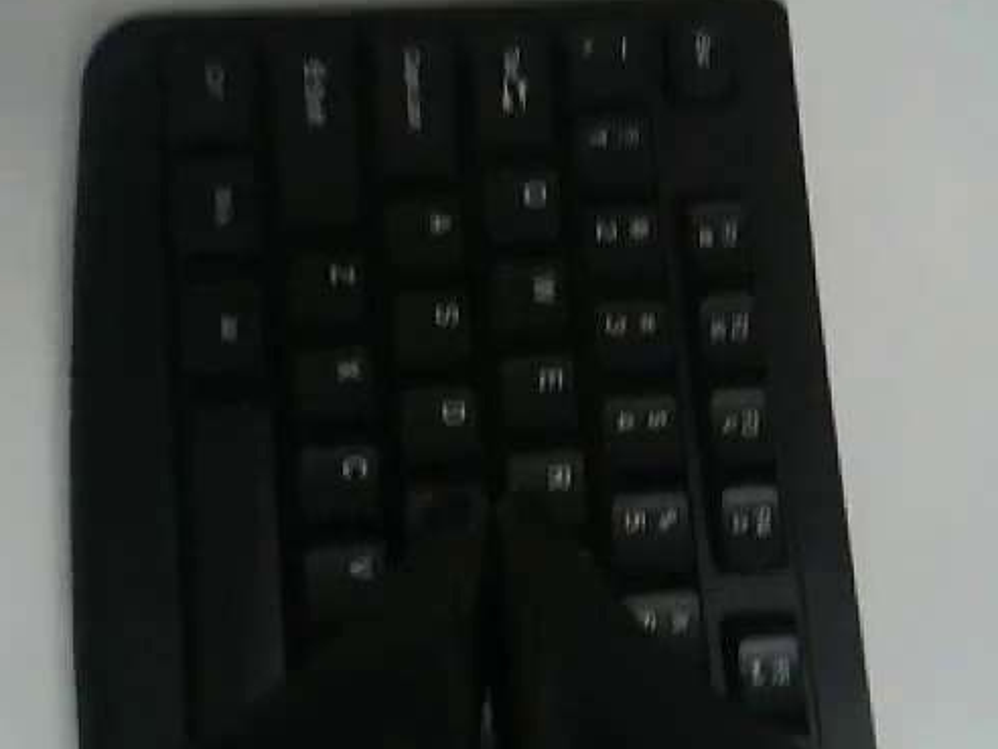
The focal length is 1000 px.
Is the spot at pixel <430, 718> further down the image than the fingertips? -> Yes.
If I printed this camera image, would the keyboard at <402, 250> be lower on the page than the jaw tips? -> No.
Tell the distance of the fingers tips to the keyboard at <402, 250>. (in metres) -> 0.085 metres, roughly.
